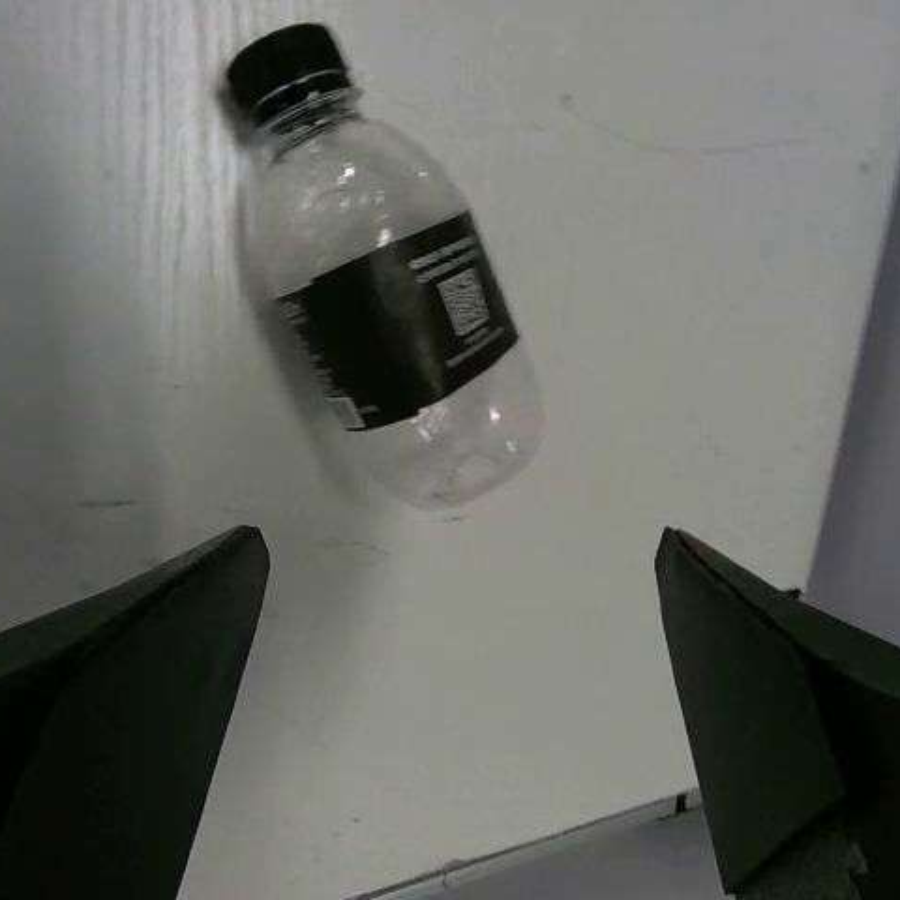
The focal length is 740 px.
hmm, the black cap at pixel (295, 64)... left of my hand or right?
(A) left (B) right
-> A
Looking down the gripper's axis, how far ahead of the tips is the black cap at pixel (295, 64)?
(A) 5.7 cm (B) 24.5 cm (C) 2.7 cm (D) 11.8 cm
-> D
